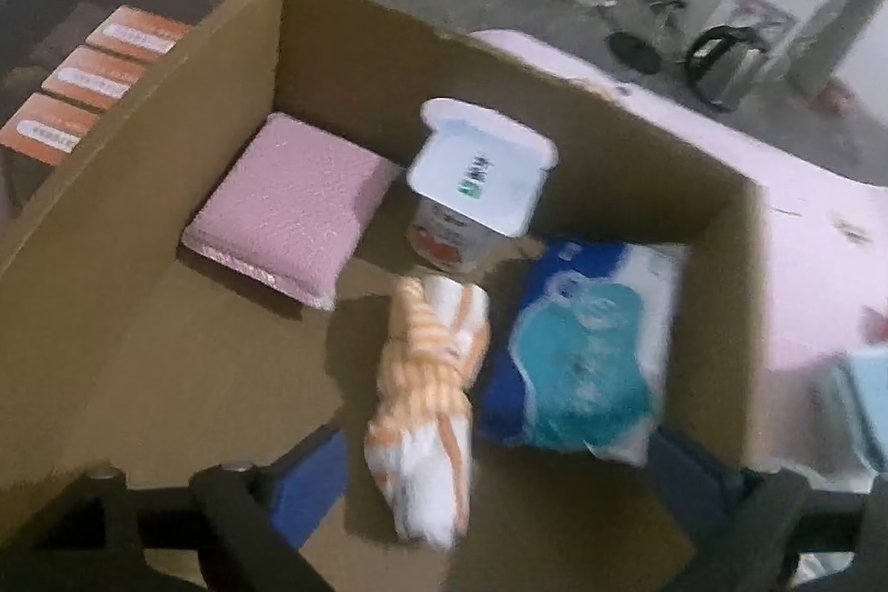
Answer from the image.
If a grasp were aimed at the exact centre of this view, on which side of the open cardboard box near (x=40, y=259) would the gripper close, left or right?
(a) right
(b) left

a

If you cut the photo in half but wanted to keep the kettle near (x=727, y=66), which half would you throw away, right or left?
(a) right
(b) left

b

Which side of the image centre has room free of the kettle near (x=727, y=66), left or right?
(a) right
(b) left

b

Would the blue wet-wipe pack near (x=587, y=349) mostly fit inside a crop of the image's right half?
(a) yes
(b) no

a

